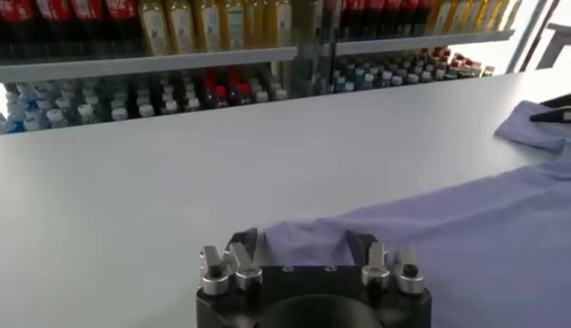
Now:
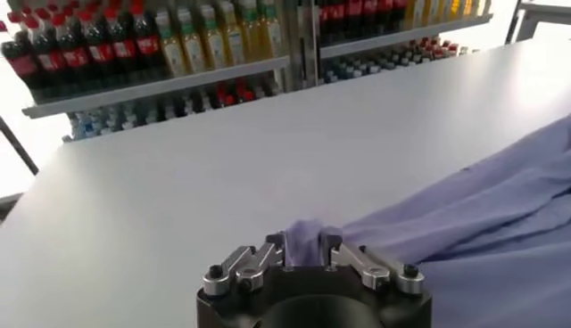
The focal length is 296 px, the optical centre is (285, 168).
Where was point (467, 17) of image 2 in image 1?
[488, 30]
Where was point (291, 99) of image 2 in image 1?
[326, 107]
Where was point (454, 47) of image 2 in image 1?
[470, 62]
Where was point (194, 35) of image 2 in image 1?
[183, 4]
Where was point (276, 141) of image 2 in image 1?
[320, 177]
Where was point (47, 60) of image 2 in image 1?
out of view
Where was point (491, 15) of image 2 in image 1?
[512, 32]
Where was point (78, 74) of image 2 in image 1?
[19, 32]
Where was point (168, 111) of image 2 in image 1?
[140, 97]
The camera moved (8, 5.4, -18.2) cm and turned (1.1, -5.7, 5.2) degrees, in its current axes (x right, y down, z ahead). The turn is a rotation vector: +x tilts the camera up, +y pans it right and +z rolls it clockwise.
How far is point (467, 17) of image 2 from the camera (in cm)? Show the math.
Match in image 1: (488, 30)
Lens distortion: small
Without the rotation = (488, 30) rotated by (-1.1, 5.7, -5.2) degrees = (518, 6)
Shift in x = 518 - 467 = 51 px
Pixels from centre = 518 - 285 = 233 px
Depth = (focal length * move right - pixels from centre * move ahead) / shift = (296 * 8 - 233 * (-18.2)) / 51 = (2368 - (-4240.6)) / 51 = 6608.6 / 51 = 129.6 cm
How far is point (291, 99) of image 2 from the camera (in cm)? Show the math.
Match in image 1: (326, 107)
Lens distortion: small
Without the rotation = (326, 107) rotated by (-1.1, 5.7, -5.2) degrees = (351, 107)
Shift in x = 351 - 291 = 60 px
Pixels from centre = 351 - 285 = 66 px
Depth = (focal length * move right - pixels from centre * move ahead) / shift = (296 * 8 - 66 * (-18.2)) / 60 = (2368 - (-1201.2)) / 60 = 3569.2 / 60 = 59.5 cm
